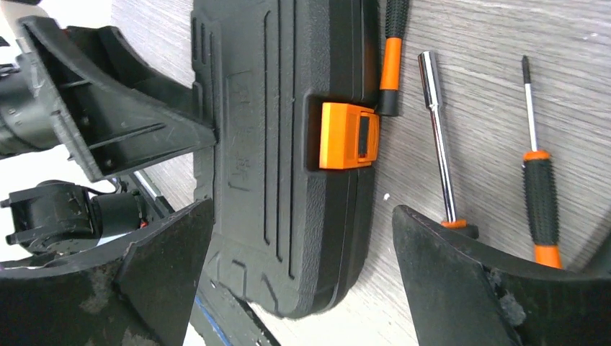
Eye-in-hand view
How big is the gap between the gripper tips and the smaller screwdriver @ [540, 184]?
a) 0.117 meters b) 0.463 meters c) 0.233 meters
a)
